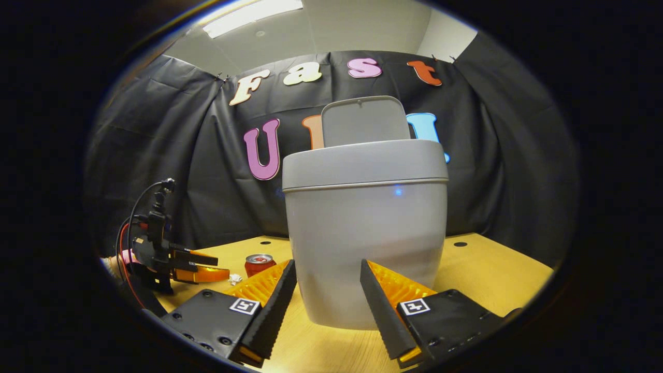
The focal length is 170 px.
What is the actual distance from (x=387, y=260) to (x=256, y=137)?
2.659ft

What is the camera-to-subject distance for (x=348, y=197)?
6.18 inches

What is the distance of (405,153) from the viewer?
142mm

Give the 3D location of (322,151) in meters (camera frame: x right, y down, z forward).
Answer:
(-0.009, -0.046, 0.164)

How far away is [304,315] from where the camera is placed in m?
0.209

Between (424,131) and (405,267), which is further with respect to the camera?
(424,131)

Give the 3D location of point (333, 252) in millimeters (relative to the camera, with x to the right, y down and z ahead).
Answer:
(2, 72, 161)

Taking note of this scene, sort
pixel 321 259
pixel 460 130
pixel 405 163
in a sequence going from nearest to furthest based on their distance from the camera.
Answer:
pixel 405 163, pixel 321 259, pixel 460 130

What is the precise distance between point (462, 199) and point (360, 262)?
0.669 metres

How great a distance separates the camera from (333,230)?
161 millimetres

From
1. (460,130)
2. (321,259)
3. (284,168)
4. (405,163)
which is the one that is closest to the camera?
(405,163)

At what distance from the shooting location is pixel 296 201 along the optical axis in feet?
0.580

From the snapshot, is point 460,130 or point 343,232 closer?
point 343,232

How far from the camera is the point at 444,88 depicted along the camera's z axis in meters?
0.588

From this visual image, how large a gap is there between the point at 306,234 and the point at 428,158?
15.4cm

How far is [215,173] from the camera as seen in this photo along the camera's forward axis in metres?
0.747

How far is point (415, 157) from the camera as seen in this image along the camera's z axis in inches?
5.50

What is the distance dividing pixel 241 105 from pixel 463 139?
1.215 metres

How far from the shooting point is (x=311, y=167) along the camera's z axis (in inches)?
6.57

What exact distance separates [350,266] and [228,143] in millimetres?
940

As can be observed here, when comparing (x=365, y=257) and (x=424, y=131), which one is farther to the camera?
(x=424, y=131)

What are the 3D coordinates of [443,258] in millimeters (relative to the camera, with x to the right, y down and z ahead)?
(366, 250, 407)

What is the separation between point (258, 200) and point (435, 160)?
809mm
